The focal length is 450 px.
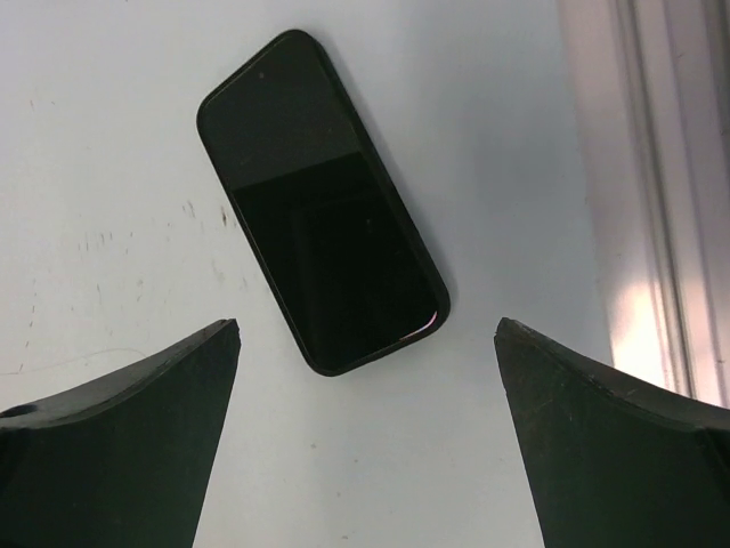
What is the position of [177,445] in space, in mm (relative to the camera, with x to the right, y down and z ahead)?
(-45, 39, 103)

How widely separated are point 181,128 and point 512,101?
17.3 cm

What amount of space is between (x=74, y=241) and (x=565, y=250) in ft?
0.938

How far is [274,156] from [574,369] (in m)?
0.166

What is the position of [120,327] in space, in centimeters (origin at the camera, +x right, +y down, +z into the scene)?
(-15.4, 3.0, 27.3)

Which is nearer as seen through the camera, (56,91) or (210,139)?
(210,139)

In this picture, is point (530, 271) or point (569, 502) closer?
point (569, 502)

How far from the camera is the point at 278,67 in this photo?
8.15 inches

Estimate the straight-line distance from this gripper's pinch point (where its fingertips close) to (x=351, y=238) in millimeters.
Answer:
64

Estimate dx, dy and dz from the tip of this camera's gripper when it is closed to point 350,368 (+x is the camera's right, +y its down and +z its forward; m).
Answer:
(-0.008, 0.026, 0.061)

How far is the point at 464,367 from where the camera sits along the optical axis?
0.199 metres

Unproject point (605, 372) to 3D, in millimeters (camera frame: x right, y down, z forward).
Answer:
(51, 21, 96)

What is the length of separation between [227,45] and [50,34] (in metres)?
0.135

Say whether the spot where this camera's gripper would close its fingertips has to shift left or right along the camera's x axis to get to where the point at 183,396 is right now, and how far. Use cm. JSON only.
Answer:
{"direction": "left", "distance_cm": 4.4}

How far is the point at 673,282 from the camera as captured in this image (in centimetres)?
17.5

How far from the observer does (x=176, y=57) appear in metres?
0.241

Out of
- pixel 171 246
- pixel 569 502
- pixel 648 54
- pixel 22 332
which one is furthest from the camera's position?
pixel 22 332

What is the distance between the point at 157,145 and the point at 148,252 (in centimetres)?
6.2

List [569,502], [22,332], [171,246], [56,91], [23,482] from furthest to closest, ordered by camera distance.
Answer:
[22,332]
[56,91]
[171,246]
[569,502]
[23,482]

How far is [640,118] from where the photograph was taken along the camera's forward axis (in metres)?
0.177

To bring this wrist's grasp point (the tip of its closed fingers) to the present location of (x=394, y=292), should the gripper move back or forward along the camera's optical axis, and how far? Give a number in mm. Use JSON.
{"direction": "forward", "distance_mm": 49}

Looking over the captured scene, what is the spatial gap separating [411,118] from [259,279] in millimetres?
110

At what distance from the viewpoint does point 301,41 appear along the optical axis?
0.663ft

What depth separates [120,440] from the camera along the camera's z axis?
8.1 centimetres

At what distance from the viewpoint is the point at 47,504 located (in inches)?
2.53

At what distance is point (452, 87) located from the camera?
0.191 metres
